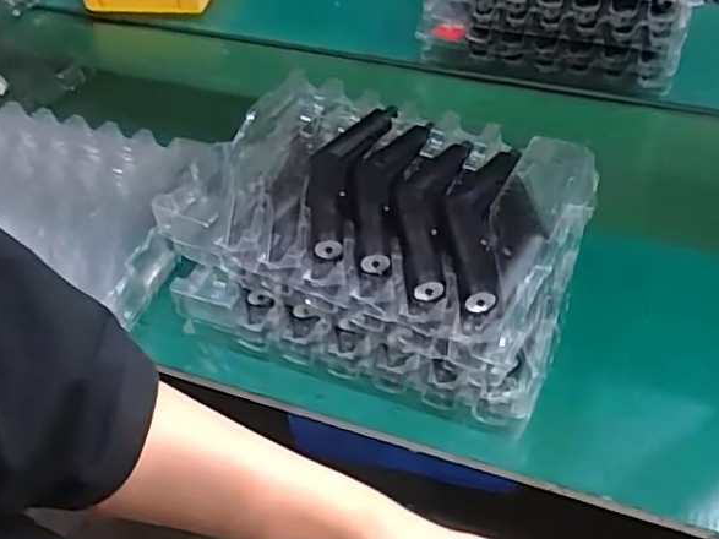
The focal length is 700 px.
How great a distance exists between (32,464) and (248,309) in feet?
1.410

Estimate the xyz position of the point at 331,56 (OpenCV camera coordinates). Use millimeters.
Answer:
(-45, -342, 1129)

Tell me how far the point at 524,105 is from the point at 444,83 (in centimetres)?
13.7

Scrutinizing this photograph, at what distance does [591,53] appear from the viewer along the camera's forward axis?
3.353 feet

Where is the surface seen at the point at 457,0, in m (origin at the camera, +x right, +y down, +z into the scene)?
(0.148, -0.405, 1.046)

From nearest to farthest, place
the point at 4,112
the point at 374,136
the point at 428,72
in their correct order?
1. the point at 374,136
2. the point at 4,112
3. the point at 428,72

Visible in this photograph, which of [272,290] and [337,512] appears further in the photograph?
[272,290]

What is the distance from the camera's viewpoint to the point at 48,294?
347 mm

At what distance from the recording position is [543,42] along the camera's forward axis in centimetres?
103.5

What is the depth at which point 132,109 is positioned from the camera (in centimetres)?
109.2

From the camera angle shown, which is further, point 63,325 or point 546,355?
point 546,355

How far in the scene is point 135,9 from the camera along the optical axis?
1.206 meters

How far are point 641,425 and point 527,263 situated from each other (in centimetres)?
20.2

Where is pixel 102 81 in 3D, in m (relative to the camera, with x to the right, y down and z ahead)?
(-0.405, -0.297, 1.126)

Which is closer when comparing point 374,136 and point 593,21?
point 374,136

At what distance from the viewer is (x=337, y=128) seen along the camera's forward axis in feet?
2.713

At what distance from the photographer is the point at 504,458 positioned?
2.151 ft

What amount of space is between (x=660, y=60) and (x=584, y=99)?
11.7 centimetres

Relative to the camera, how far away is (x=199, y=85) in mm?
1094

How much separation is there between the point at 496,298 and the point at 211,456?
1.115 feet

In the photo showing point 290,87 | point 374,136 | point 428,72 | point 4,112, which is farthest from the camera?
point 428,72

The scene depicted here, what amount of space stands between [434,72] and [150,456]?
86.9cm

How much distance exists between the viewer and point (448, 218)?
70.7 centimetres
